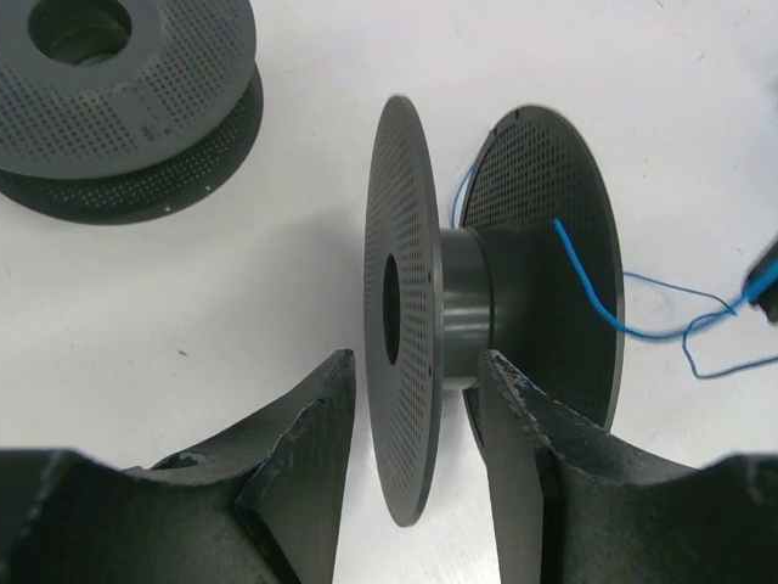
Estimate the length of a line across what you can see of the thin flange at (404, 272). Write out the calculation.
True size ≈ 16.5 cm
Edges: (404, 97), (404, 526)
Size in the image = 526 - 97 = 429 px
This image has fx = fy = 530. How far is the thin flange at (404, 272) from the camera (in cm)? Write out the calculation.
Distance from the camera = focal length × true size / size in the image = 530 × 16.5 / 429 = 20.4 cm
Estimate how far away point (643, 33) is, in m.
0.495
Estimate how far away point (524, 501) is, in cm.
8.3
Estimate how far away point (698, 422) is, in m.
0.392
